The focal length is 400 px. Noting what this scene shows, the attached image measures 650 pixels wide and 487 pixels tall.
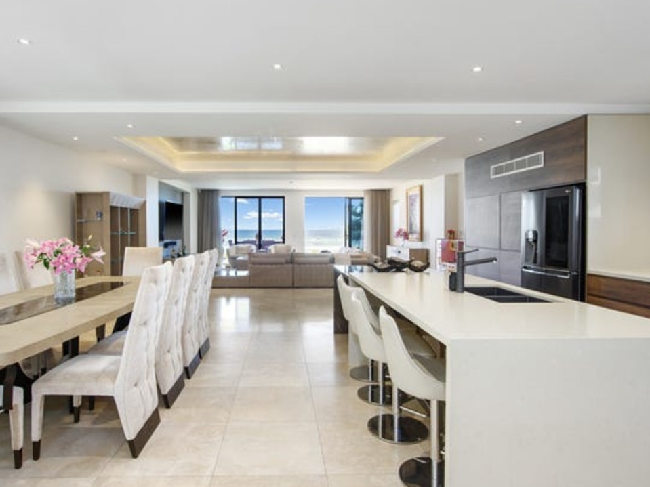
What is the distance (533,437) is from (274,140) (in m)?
5.45

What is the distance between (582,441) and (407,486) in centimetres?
78

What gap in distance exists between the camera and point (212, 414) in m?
2.64

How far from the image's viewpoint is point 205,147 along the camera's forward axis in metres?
6.77

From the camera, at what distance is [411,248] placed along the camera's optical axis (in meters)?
9.98

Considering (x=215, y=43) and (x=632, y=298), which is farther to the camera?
(x=632, y=298)

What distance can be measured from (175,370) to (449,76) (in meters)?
3.21

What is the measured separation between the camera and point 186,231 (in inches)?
455

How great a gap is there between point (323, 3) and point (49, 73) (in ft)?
7.92

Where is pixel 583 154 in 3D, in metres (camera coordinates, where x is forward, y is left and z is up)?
(4.34, -2.61, 0.91)

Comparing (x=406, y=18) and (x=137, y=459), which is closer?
(x=137, y=459)

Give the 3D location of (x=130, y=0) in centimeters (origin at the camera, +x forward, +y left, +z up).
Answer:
(214, 110, 137)

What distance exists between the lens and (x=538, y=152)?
4.95 metres

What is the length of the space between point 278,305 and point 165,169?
134 inches

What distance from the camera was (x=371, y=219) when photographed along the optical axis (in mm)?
12415

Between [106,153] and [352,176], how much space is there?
16.1ft

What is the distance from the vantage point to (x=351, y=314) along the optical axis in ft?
9.11

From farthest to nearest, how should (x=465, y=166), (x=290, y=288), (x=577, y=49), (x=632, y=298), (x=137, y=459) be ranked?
(x=290, y=288)
(x=465, y=166)
(x=632, y=298)
(x=577, y=49)
(x=137, y=459)

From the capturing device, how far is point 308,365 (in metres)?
3.67

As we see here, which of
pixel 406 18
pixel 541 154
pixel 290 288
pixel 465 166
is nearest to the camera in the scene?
pixel 406 18

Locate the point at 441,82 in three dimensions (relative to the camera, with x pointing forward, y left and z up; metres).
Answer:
(3.54, -0.99, 1.39)

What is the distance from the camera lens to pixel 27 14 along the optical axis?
2236 millimetres
